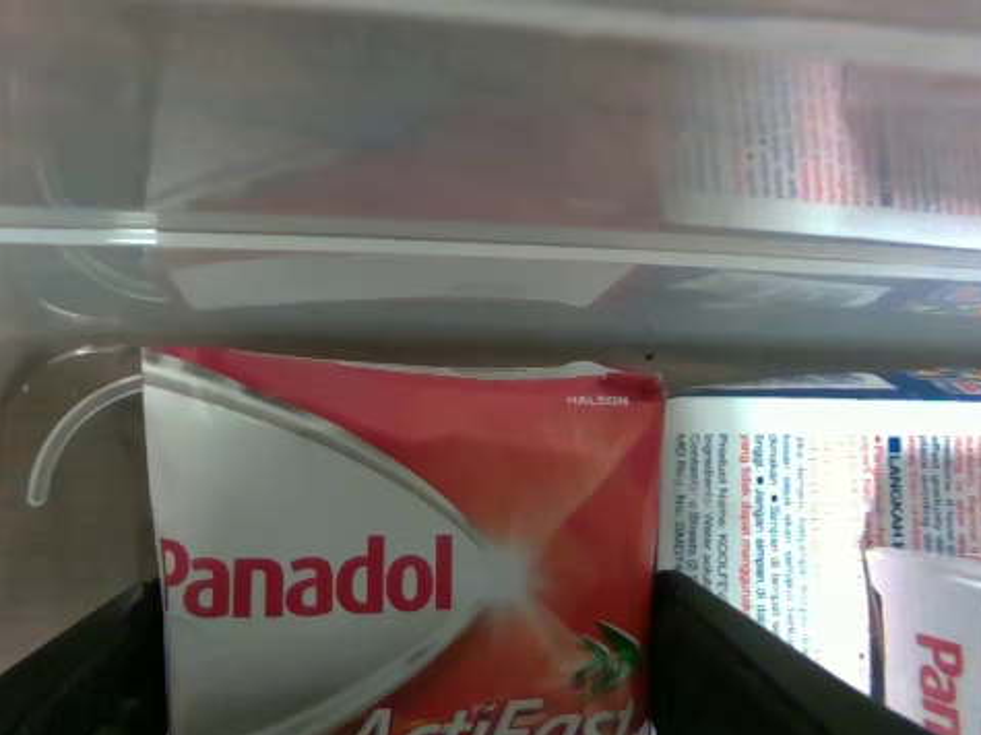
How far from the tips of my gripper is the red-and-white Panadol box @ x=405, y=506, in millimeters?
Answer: About 22 millimeters straight-line.
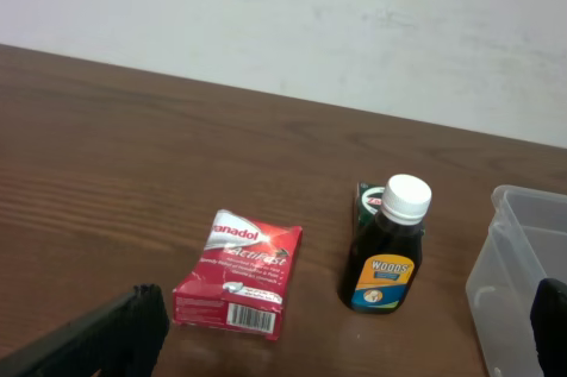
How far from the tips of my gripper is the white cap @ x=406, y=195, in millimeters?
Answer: About 157 millimeters straight-line.
